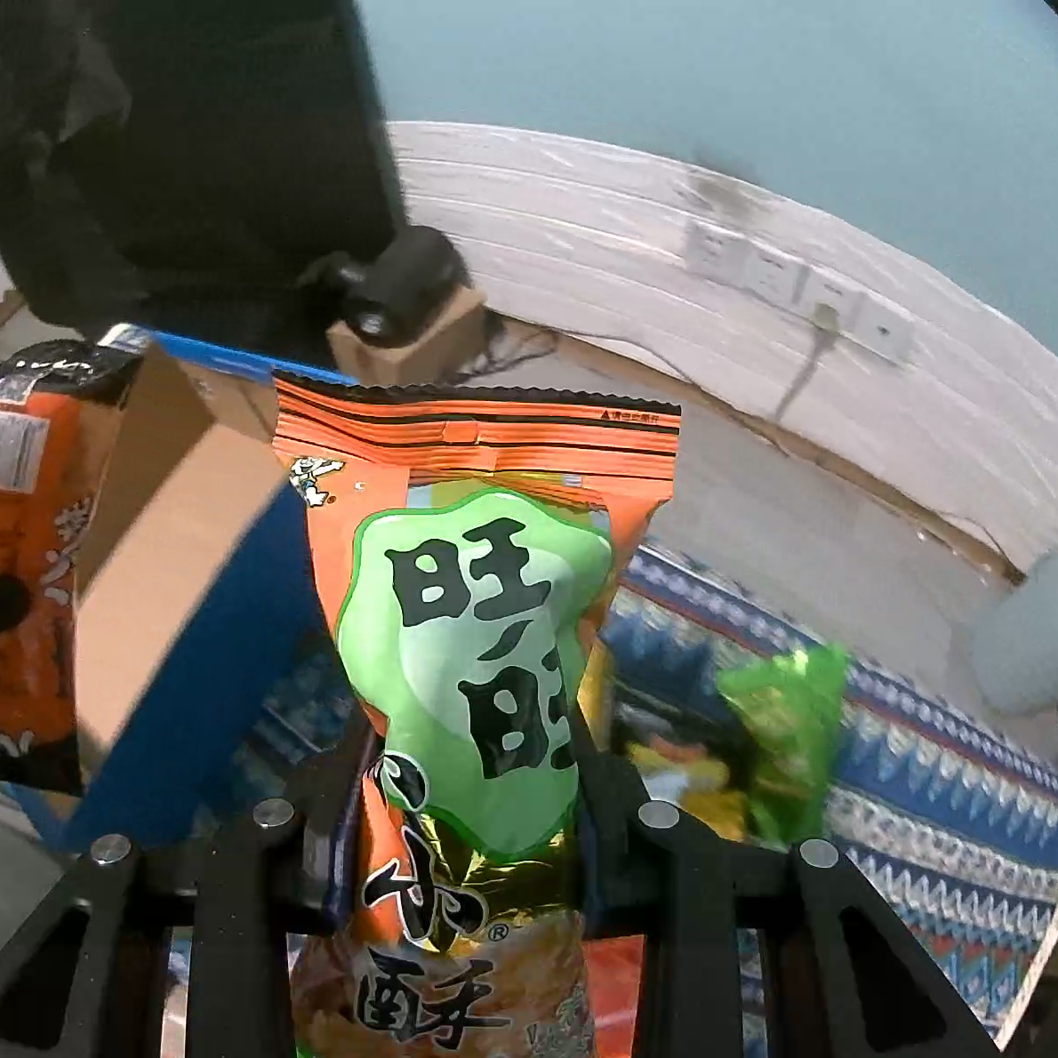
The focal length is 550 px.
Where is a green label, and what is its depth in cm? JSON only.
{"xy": [455, 636], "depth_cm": 8.0}
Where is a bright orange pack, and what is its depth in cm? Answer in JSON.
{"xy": [26, 503], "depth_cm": 12.4}
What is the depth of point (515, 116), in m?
0.566
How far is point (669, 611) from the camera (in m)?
0.316
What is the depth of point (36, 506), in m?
0.127
